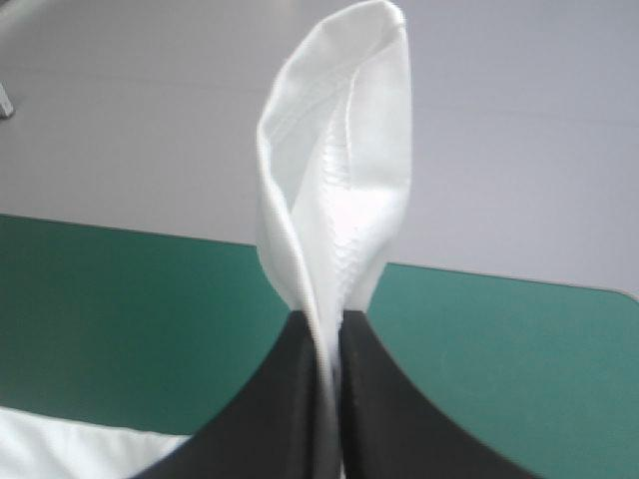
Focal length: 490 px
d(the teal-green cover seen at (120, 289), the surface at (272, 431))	23 inches
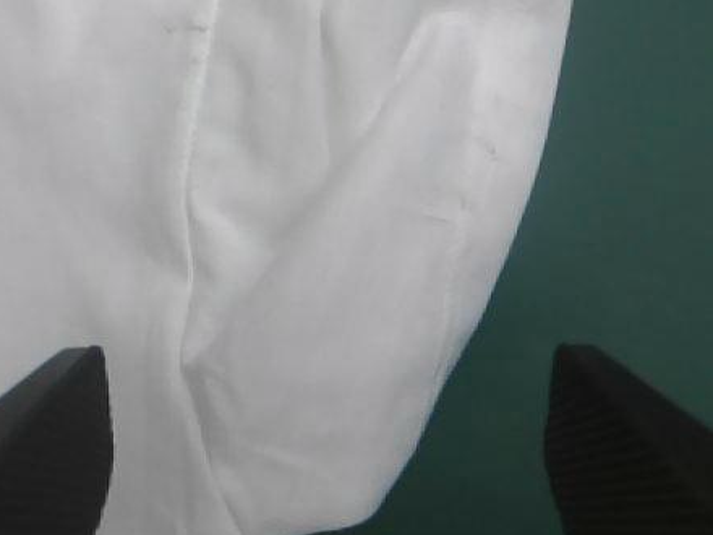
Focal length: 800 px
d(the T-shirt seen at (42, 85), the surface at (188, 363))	3 inches
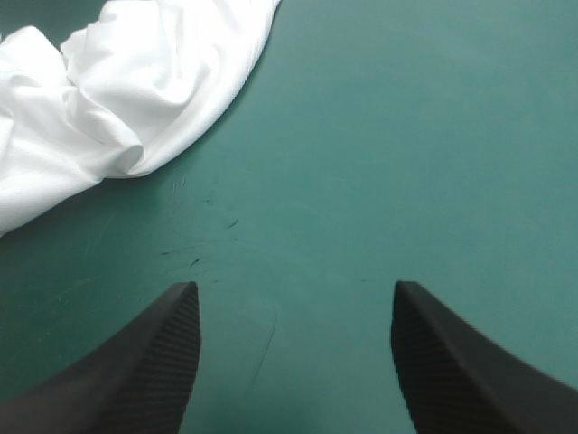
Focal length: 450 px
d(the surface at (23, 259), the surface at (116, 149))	3 inches
